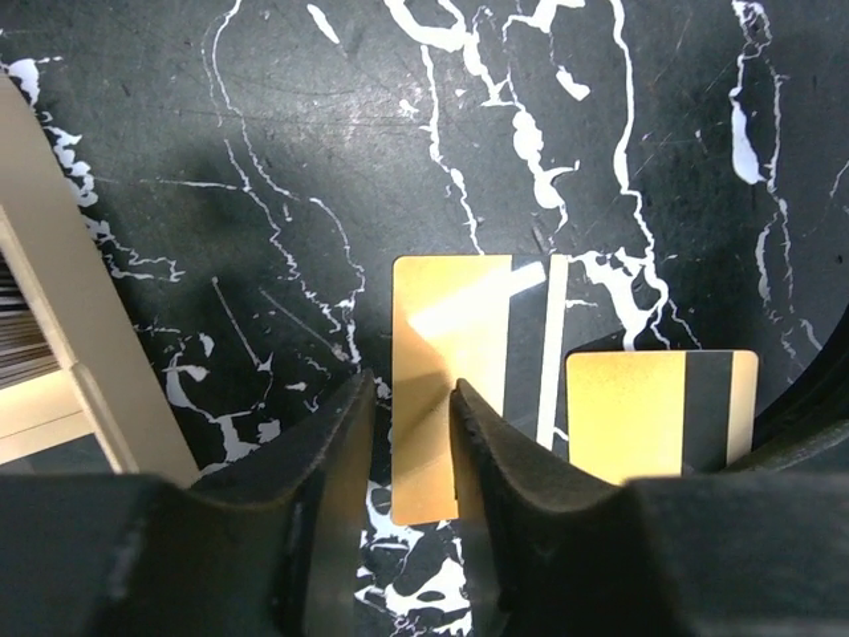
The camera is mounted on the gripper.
In a mirrored, selfie-style preview of this shot, which way from the plain gold-orange plastic card at pixel 451,305 is the striped gold card at pixel 637,412: left or right? Answer: Left
If the image were rotated a full 360 degrees, which side would the striped gold card at pixel 637,412 be on, right or left? Answer: Right
